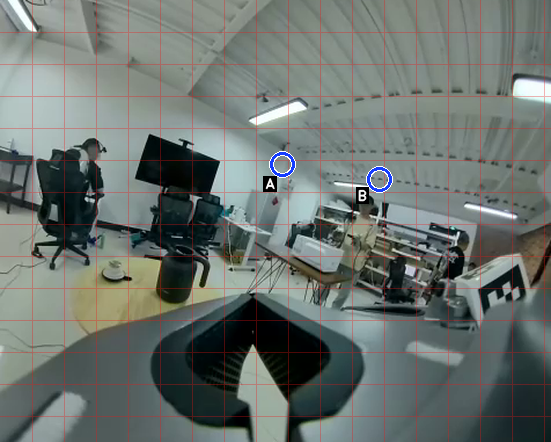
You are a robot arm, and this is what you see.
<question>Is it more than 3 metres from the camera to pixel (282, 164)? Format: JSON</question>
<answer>{"result": true}</answer>
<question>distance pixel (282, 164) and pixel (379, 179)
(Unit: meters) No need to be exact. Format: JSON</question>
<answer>{"result_m": 2.7}</answer>
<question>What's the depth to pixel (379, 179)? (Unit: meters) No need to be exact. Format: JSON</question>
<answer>{"result_m": 4.5}</answer>
